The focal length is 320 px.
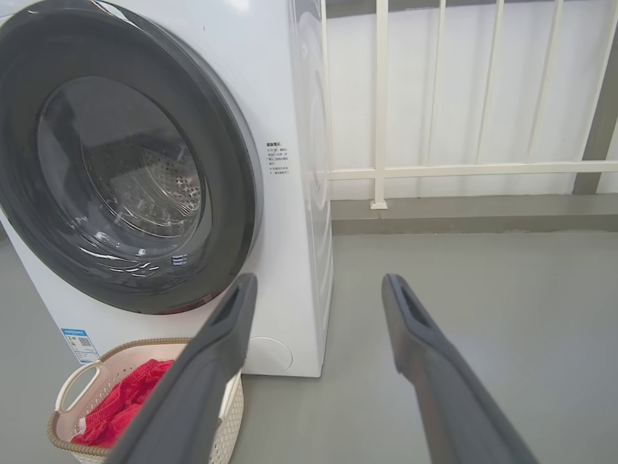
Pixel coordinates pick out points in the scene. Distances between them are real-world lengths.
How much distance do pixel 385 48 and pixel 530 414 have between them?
3.408 feet

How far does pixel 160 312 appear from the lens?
547 millimetres

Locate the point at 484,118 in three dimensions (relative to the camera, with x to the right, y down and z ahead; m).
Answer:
(0.627, -0.407, 1.117)

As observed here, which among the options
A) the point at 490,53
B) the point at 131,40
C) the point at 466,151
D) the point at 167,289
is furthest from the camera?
the point at 466,151

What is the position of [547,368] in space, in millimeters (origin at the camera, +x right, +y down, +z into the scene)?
(482, 276, 625)

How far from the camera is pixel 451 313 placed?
80.6 centimetres

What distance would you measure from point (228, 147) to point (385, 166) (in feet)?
3.069

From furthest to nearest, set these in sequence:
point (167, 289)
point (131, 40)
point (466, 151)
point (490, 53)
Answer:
1. point (466, 151)
2. point (490, 53)
3. point (167, 289)
4. point (131, 40)

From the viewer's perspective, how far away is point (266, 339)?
1.955 feet

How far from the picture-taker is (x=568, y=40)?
3.326ft

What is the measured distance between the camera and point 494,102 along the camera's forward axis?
3.656 ft

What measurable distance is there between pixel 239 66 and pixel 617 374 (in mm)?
868

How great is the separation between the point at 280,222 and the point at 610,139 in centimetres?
134.5

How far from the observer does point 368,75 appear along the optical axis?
111.4 cm

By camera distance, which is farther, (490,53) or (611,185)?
(611,185)

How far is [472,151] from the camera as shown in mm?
1198

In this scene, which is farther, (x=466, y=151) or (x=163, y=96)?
(x=466, y=151)

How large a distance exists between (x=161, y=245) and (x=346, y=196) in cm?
90.1

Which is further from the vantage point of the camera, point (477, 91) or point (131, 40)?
point (477, 91)

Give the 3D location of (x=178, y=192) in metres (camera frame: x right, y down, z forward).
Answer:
(-0.215, -0.065, 0.518)

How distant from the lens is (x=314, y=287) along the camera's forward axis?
0.550 metres

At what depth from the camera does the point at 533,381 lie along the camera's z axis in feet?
1.963

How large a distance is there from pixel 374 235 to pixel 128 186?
36.09 inches
